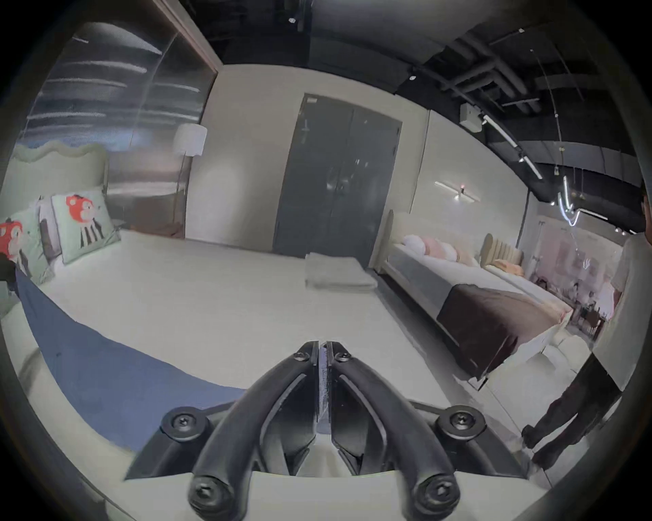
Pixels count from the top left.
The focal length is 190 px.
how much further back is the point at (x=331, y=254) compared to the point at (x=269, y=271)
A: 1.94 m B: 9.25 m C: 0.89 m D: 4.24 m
A
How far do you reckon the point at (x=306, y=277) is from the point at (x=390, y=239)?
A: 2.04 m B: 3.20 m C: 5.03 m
A
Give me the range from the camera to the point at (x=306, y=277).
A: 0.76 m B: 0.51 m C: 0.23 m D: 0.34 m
A
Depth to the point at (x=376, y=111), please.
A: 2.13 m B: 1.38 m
A
